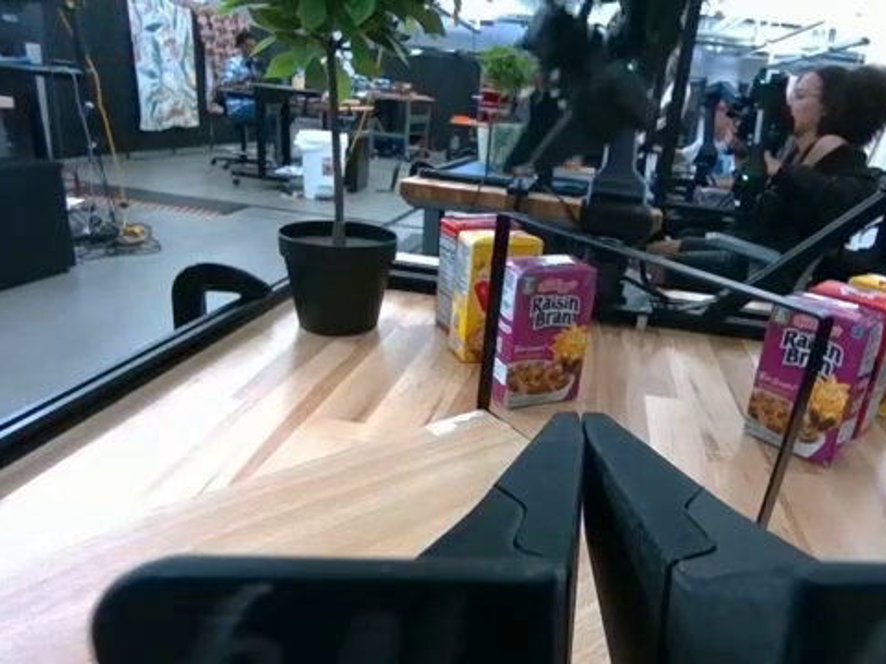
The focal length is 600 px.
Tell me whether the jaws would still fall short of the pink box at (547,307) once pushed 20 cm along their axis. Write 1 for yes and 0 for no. 1
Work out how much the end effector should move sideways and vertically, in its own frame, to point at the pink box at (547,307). right by 0.1 cm / down by 9.1 cm
